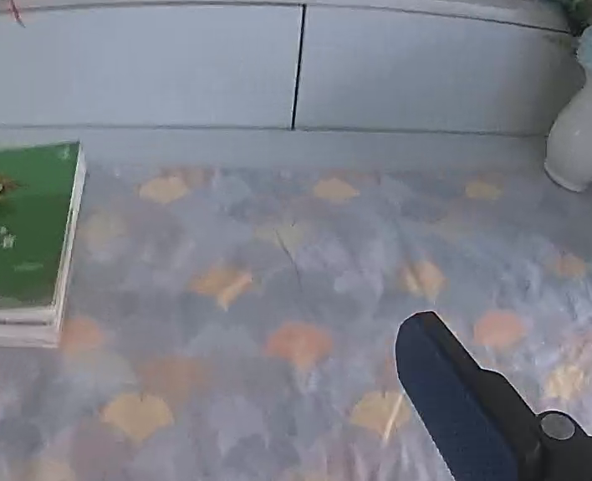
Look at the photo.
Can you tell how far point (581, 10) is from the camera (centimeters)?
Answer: Close to 53.9 centimeters.
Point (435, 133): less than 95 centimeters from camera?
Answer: Yep
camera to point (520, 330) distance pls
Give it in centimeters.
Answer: Estimated at 47.1 centimeters.
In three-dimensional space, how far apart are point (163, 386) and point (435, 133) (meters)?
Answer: My estimate is 0.496 meters.
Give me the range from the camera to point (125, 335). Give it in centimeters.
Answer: I'd say 42.0 centimeters.
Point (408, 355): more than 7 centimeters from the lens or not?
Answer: Yep
